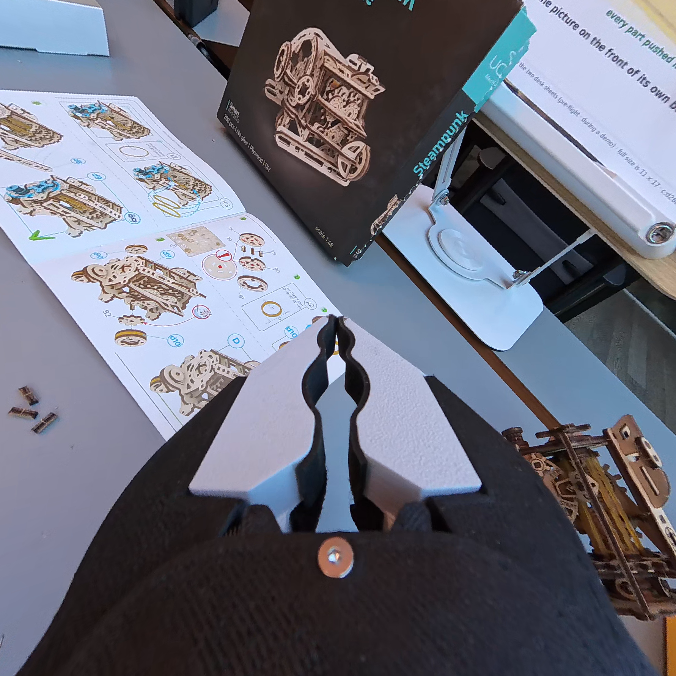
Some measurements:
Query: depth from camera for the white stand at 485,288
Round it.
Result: The white stand at 485,288 sits about 0.34 m away.
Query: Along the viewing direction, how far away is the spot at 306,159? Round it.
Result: About 0.25 m.
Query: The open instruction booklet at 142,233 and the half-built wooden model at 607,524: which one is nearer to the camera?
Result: The half-built wooden model is in front.
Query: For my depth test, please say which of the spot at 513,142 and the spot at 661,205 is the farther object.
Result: That would be the spot at 513,142.
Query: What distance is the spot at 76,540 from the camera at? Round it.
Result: 0.12 m or so.
